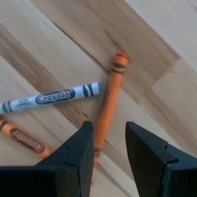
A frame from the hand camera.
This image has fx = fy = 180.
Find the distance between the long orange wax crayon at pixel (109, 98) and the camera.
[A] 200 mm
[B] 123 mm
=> [B]
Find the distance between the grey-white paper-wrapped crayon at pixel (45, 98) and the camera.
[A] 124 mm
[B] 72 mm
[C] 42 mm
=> [A]
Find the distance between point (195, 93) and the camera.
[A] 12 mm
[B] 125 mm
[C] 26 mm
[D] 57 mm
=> [B]
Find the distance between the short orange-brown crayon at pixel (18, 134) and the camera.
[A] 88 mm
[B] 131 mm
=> [B]
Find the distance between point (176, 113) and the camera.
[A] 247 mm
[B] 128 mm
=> [B]
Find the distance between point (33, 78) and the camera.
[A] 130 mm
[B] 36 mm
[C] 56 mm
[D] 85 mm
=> [A]
